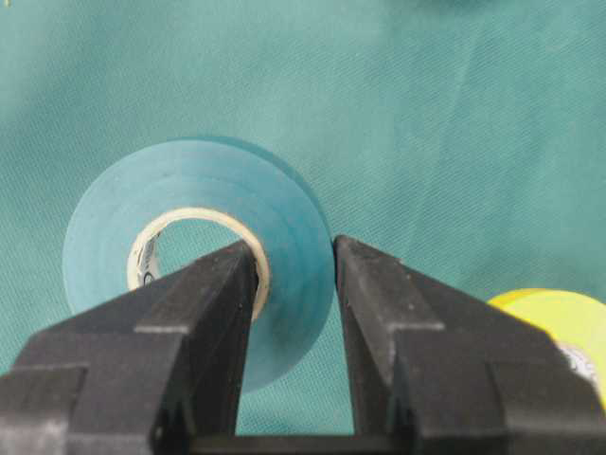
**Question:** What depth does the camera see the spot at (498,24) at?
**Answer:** approximately 25.3 centimeters

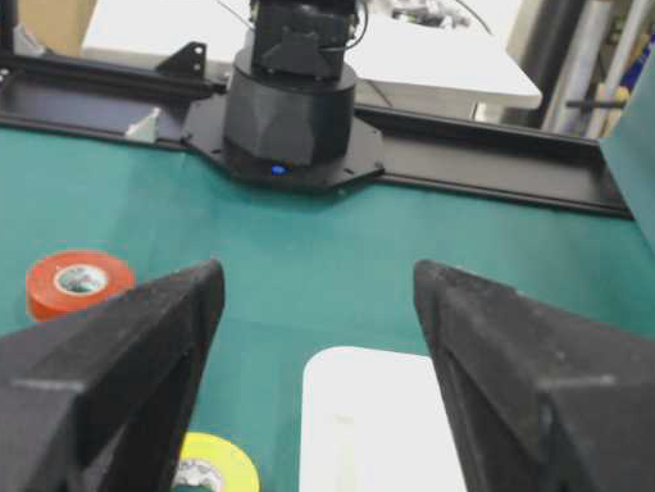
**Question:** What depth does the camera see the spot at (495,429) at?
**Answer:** approximately 12.2 centimeters

